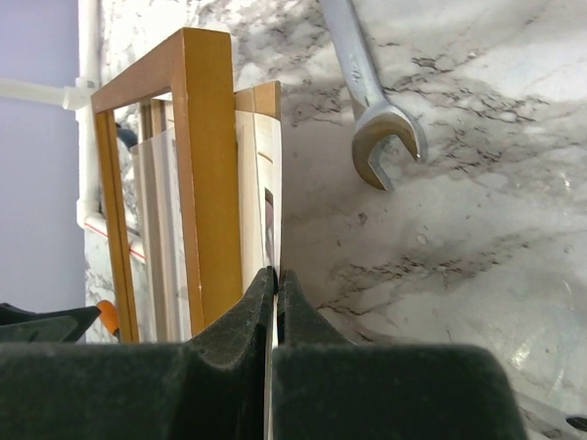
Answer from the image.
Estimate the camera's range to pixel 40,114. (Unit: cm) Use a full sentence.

The depth of pixel 40,114 is 69 centimetres.

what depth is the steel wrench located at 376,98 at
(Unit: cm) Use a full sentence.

The steel wrench located at 376,98 lies at roughly 22 centimetres from the camera.

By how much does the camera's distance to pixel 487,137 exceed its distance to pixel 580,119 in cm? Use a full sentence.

The extra depth of pixel 487,137 over pixel 580,119 is 3 centimetres.

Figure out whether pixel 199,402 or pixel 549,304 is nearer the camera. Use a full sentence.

Of pixel 549,304 and pixel 199,402, the one in front from the camera's view is pixel 199,402.

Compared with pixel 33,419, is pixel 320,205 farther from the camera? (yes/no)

yes

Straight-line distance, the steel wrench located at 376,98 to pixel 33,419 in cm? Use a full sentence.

The steel wrench located at 376,98 and pixel 33,419 sit about 21 centimetres from each other.

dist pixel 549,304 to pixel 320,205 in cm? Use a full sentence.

The 3D distance between pixel 549,304 and pixel 320,205 comes to 14 centimetres.

